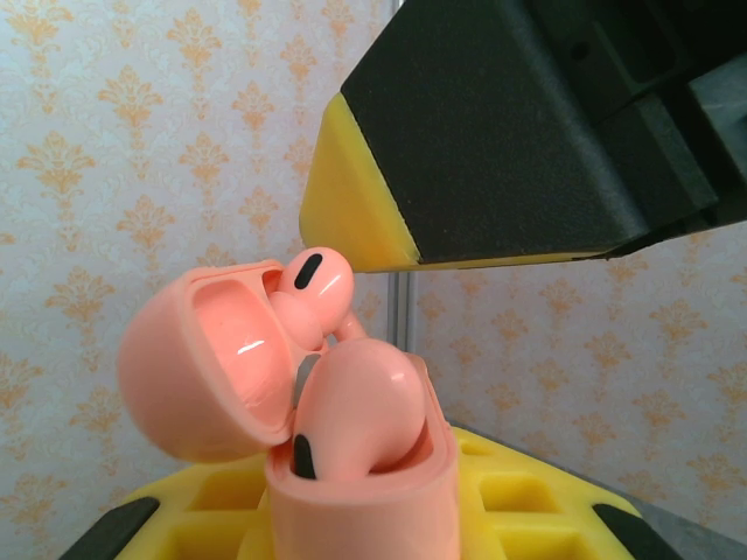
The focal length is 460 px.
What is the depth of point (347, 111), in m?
0.084
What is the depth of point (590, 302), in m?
0.620
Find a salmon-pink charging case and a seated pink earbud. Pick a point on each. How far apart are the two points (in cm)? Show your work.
Salmon-pink charging case: pixel (208, 362), depth ≈ 4.1 cm
Seated pink earbud: pixel (358, 422), depth ≈ 4.7 cm
Offset across the image ≈ 1.5 cm
Depth offset = 4.7 − 4.1 = 0.6 cm
Distance = √(offset across the image² + depth offset²) = √(1.5² + 0.6²) = 1.6 cm
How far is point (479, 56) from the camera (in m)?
0.074
